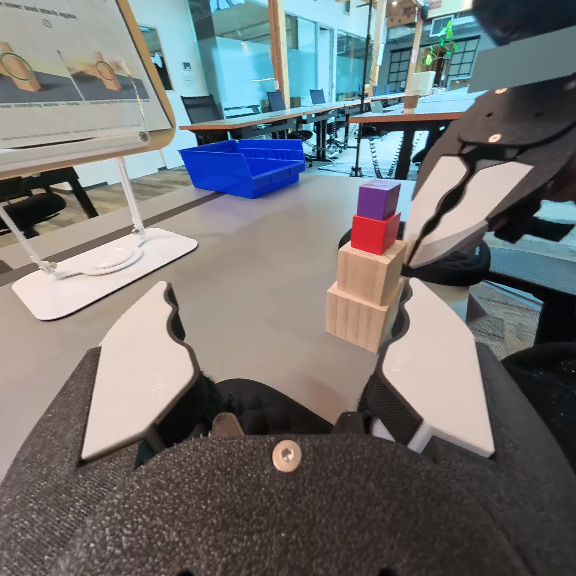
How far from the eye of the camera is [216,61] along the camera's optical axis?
4559 millimetres

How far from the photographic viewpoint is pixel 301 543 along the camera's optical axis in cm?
3.9

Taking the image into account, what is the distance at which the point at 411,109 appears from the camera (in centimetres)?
146.1

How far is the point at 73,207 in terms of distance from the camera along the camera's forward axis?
3140 millimetres

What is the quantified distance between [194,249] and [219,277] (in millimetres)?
108

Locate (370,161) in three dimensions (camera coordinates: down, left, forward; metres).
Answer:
(-1.879, -1.230, 3.583)

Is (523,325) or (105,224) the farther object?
(523,325)

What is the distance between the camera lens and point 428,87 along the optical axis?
2.97 m

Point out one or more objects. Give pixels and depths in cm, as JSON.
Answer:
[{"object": "table", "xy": [249, 280], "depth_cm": 32.0}]

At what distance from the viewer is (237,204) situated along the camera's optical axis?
0.58 meters

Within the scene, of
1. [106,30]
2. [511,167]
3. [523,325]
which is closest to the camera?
[511,167]

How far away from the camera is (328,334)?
0.23 m

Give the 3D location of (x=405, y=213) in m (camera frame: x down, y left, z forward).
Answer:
(-0.140, -0.222, 0.455)

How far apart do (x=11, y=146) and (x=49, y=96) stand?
0.07m

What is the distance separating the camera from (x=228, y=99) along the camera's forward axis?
4886 millimetres

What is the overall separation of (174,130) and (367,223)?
367mm

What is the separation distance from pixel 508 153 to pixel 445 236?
0.215ft

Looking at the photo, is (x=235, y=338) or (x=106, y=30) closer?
(x=235, y=338)
